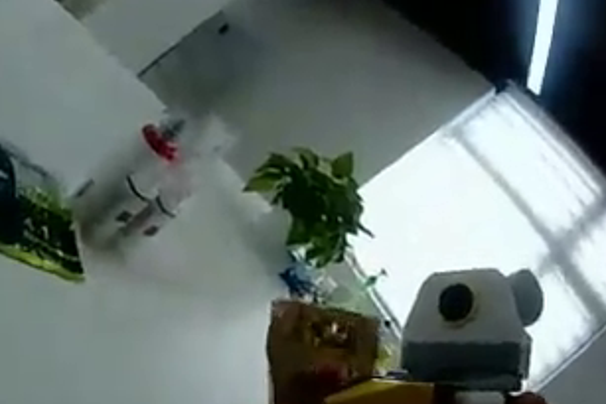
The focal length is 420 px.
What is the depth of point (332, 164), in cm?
132.0
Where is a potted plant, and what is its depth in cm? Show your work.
Position in the image: (316, 188)
Edge pixels: (286, 153), (348, 240)
Span in pixels = √((348 − 286)² + (240 − 153)²) = 107 px
True span ≈ 33.5 cm
Distance = focal length × true span ÷ span in pixels = 420 × 33.5 ÷ 107 = 131.5 cm
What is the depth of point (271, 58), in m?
3.36
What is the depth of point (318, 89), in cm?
311.9
